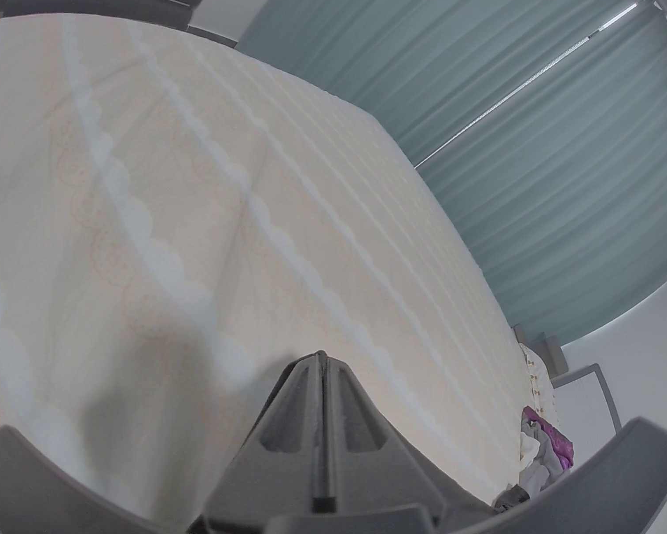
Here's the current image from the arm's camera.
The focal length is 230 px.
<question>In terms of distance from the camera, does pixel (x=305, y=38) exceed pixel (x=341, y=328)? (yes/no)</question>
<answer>yes</answer>
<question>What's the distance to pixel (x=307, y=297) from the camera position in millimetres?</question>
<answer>144</answer>
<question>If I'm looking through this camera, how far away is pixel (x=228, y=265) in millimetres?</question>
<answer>113</answer>
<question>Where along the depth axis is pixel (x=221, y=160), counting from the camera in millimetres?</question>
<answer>141</answer>
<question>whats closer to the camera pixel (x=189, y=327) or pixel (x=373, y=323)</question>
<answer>pixel (x=189, y=327)</answer>
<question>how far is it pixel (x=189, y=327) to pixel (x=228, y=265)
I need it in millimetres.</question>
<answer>39</answer>
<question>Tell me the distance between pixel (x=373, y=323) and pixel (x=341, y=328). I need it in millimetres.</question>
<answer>40</answer>
